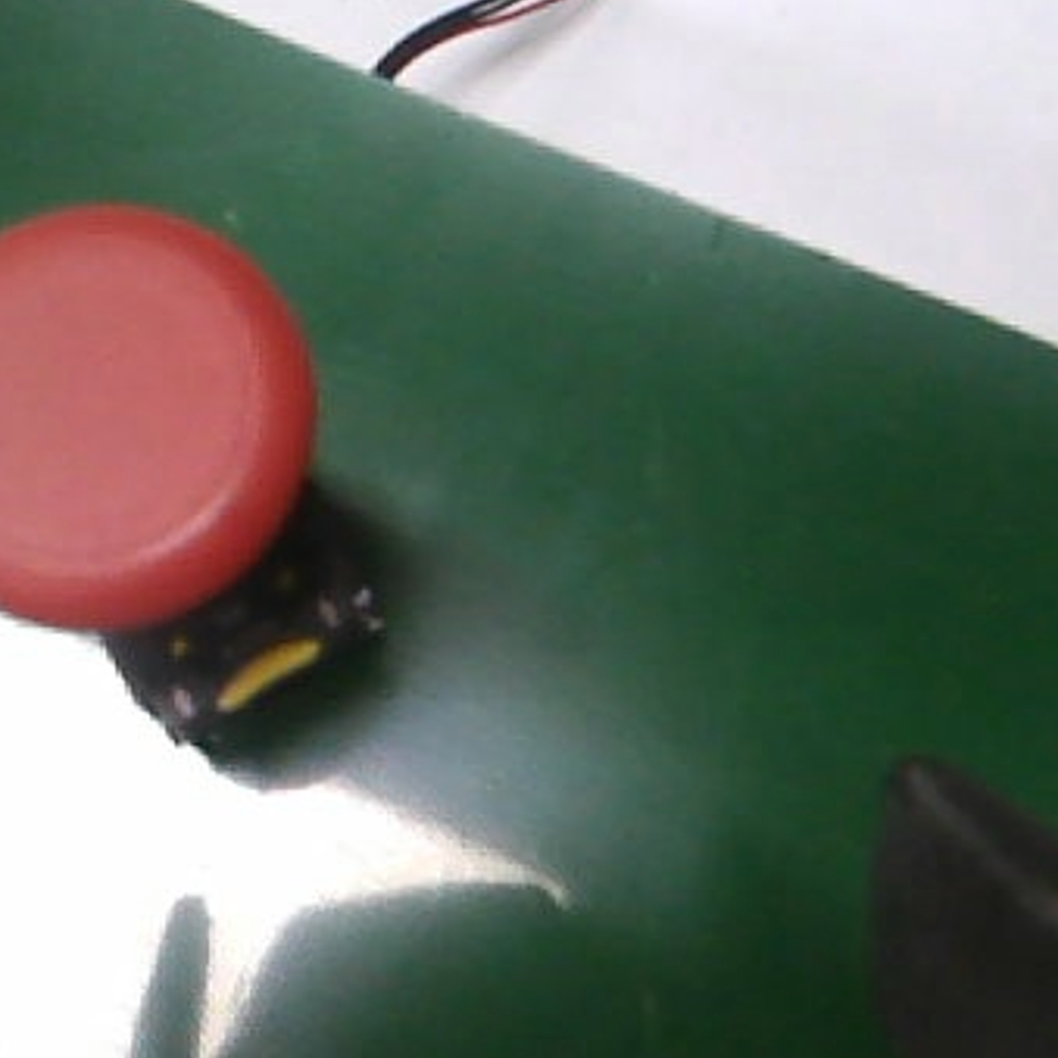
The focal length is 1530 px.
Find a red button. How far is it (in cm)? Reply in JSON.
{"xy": [98, 404], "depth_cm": 13.2}
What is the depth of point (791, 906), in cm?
19.0
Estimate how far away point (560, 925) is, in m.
0.191
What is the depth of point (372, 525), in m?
0.206
